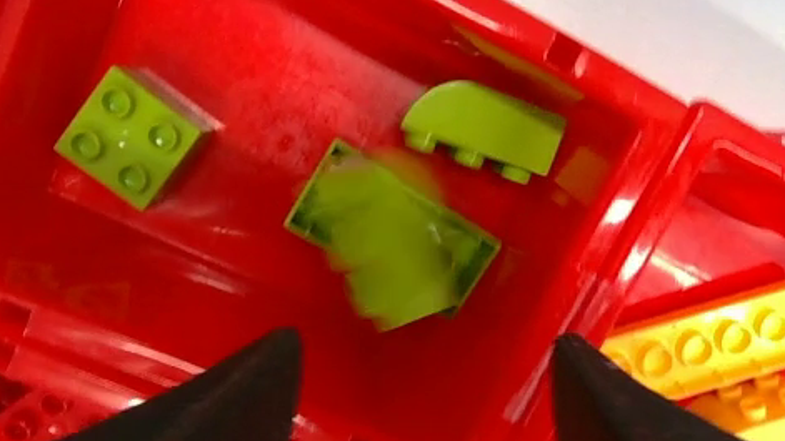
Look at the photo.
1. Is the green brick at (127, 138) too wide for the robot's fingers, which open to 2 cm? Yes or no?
Yes
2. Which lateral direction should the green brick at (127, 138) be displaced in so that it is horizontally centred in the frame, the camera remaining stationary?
right
